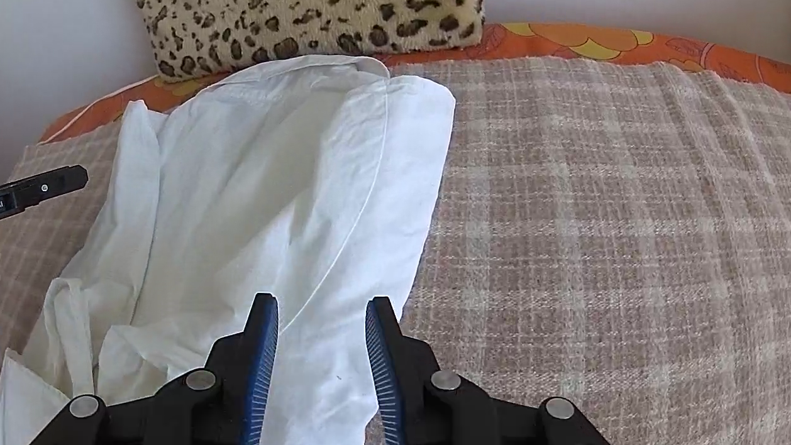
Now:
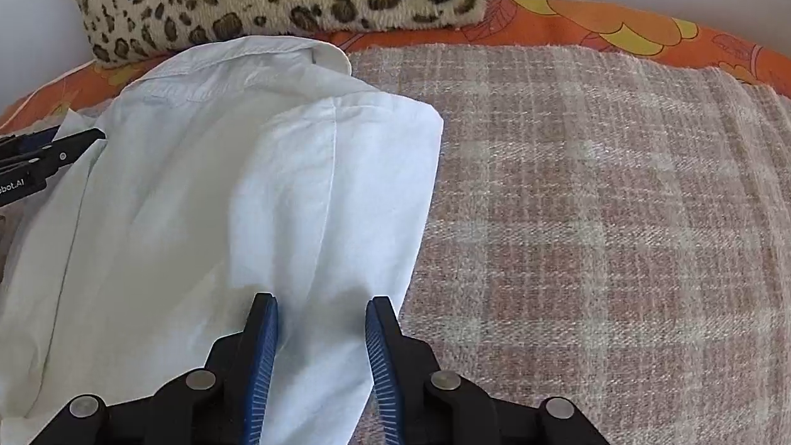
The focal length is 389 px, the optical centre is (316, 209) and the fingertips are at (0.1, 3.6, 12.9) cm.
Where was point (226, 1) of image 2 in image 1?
[285, 28]
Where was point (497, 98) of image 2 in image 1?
[490, 93]
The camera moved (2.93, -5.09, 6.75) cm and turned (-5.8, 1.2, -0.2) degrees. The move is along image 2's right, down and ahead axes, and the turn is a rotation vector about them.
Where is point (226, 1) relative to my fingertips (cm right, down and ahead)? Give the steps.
Same point in image 1: (285, 28)
Lens distortion: too large to triangulate
Depth: about 23.8 cm
Right of the camera: about -6.3 cm
Down from the camera: about -14.5 cm
Offset = (right, down, depth) - fingertips = (-6.3, -14.5, 23.8) - (0.1, 3.6, 12.9) = (-6.4, -18.1, 10.9) cm
Between the fingers? no
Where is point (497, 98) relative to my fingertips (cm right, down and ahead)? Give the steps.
Same point in image 1: (490, 93)
Lens distortion: too large to triangulate
Depth: about 16.4 cm
Right of the camera: about 8.5 cm
Down from the camera: about -5.2 cm
Offset = (right, down, depth) - fingertips = (8.5, -5.2, 16.4) - (0.1, 3.6, 12.9) = (8.4, -8.8, 3.5) cm
Between the fingers? no
